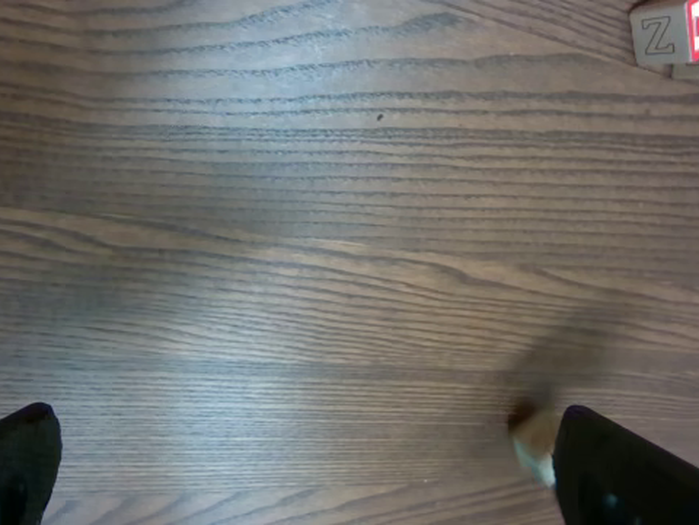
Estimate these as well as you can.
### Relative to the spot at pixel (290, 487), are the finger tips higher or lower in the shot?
Higher

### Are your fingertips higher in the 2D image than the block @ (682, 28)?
No

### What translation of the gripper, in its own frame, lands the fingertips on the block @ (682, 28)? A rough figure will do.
Right: 19 centimetres; up: 7 centimetres; forward: 19 centimetres

